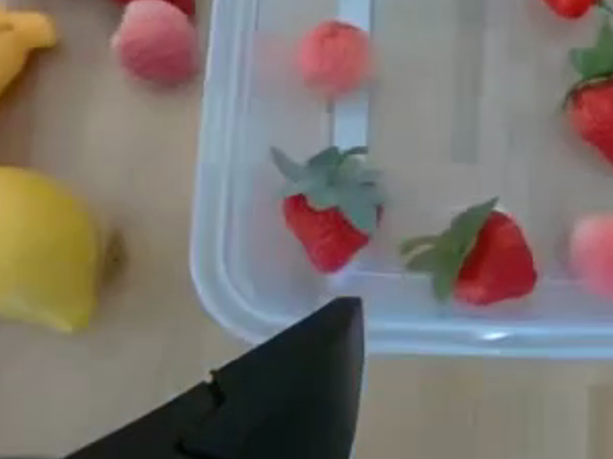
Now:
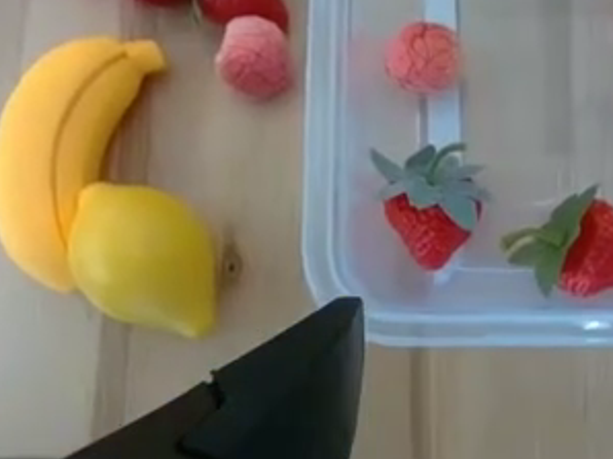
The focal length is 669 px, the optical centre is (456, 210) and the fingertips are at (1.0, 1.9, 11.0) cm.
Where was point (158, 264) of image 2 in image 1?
[34, 252]
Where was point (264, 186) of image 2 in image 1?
[154, 177]
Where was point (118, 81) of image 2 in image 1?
[0, 53]
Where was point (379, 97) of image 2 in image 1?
[284, 94]
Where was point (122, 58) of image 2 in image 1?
[6, 29]
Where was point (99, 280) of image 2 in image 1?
out of view
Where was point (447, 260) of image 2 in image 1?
[344, 264]
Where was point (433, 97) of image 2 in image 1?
[340, 98]
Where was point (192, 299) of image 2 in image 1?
[70, 292]
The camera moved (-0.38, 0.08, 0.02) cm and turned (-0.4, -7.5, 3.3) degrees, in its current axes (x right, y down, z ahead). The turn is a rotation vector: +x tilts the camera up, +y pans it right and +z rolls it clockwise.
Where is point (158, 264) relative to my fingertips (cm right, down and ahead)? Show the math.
Same point in image 1: (34, 252)
Lens distortion: small
Without the rotation = (34, 252) rotated by (0.4, 7.5, -3.3) degrees = (150, 265)
Disparity in x = 150 - 158 = -8 px, too small to triangulate
Depth by eye ≈ 21.8 cm
Right of the camera = (x - centre x) · depth / focal length = (158 - 456) · 21.8 / 669 = -9.7 cm
Down from the camera = (y - centre y) · depth / focal length = (264 - 210) · 21.8 / 669 = 1.8 cm
From the fingertips = (right, down, depth) - fingertips = (-9.7, 1.8, 21.8) - (1.0, 1.9, 11.0) = (-10.7, -0.1, 10.8) cm
Between the fingers? no
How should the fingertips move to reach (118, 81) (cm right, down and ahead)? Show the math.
Same point in image 1: (0, 53)
Lens distortion: small
Without the rotation = (0, 53) rotated by (0.4, 7.5, -3.3) degrees = (110, 82)
Disparity in x = 110 - 118 = -8 px, too small to triangulate
Depth by eye ≈ 24.3 cm
Right of the camera = (x - centre x) · depth / focal length = (118 - 456) · 24.3 / 669 = -12.3 cm
Down from the camera = (y - centre y) · depth / focal length = (81 - 210) · 24.3 / 669 = -4.7 cm
From the fingertips = (right, down, depth) - fingertips = (-12.3, -4.7, 24.3) - (1.0, 1.9, 11.0) = (-13.3, -6.6, 13.3) cm
Between the fingers? no
